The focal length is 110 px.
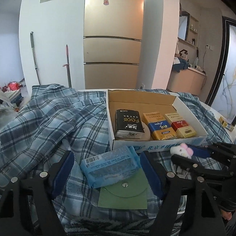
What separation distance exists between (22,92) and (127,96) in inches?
110.79

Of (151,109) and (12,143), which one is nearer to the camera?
(12,143)

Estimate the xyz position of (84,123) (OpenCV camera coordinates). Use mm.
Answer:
(-76, 11, 249)

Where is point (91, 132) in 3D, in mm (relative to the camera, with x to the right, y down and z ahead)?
(-55, 30, 226)

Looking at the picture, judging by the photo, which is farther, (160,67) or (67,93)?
(160,67)

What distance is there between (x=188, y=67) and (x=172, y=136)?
1.428 metres

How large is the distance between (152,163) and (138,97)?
0.268 m

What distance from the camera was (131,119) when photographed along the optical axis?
21.1 centimetres

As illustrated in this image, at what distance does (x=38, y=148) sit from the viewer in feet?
0.501

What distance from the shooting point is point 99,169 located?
0.435 feet

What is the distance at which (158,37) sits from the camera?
95.1 cm

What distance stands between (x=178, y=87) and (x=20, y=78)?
3.845m

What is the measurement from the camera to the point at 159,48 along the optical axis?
996 millimetres

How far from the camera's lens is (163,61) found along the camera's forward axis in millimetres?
1097

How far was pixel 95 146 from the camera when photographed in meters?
0.202

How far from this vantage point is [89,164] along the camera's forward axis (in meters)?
0.138

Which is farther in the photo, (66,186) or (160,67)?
(160,67)
